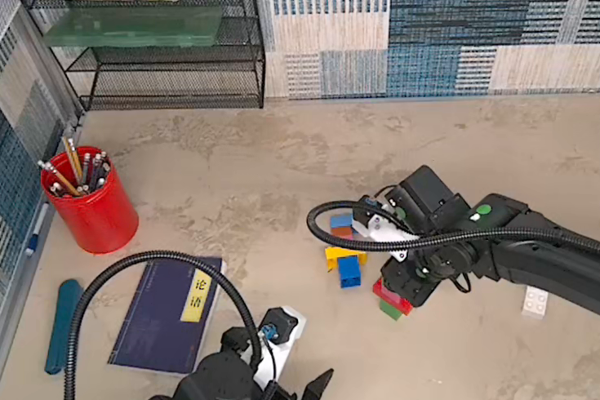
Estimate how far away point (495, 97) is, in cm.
127.0
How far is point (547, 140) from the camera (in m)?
1.19
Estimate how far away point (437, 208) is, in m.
0.69
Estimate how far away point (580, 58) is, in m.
1.21
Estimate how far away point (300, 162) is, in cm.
114.2
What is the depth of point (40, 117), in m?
1.16
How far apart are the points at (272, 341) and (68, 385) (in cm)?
20.1
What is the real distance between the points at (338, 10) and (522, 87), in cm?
41.8
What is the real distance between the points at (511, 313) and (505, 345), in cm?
5.5
